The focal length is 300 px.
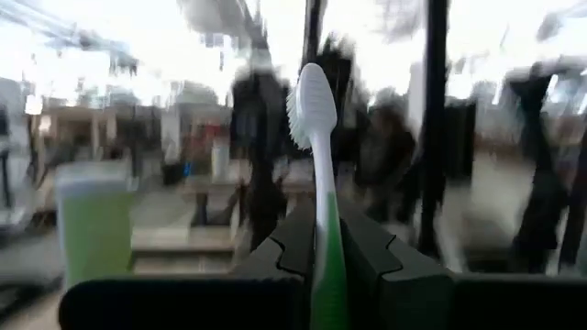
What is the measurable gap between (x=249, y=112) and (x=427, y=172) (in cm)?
40.9

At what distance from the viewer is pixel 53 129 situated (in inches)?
141.21

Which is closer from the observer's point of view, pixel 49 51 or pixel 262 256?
pixel 262 256

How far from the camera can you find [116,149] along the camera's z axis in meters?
4.029

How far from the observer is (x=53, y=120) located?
11.748 feet

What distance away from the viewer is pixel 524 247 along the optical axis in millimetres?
631

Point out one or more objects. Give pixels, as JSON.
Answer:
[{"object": "green-and-white toothbrush", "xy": [320, 183]}]

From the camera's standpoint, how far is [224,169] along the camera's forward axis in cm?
187.0

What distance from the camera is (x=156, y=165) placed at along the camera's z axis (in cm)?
425.6

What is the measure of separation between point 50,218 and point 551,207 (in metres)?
4.093

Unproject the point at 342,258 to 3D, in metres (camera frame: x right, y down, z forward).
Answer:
(0.012, 0.024, 0.077)

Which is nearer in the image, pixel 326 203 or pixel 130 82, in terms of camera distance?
pixel 326 203

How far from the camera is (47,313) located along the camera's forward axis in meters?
0.456

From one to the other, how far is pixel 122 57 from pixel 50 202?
1997mm

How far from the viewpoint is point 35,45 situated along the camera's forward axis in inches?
133.73

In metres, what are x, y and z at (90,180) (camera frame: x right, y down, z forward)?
(-0.334, 0.021, 0.478)

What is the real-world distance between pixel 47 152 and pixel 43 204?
663 mm

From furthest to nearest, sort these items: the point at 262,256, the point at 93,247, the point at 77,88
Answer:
1. the point at 77,88
2. the point at 93,247
3. the point at 262,256
